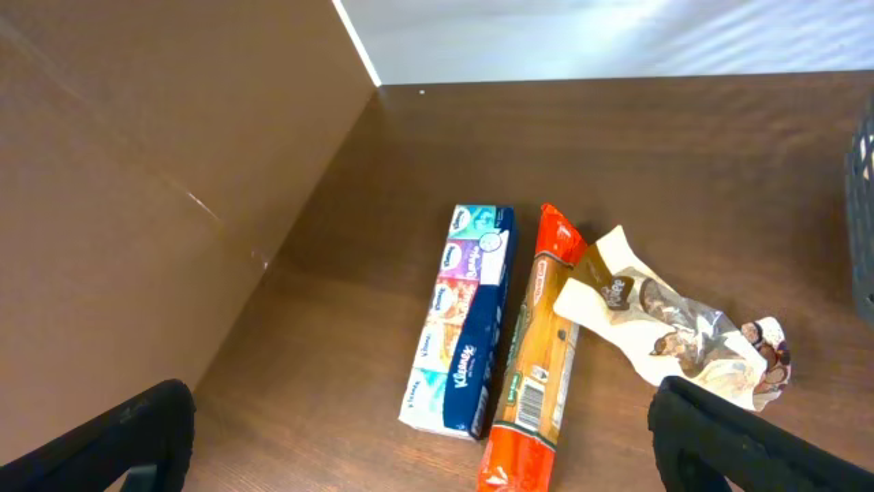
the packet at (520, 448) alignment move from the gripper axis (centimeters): 7 to the right, then 25 down
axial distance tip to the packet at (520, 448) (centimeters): 19
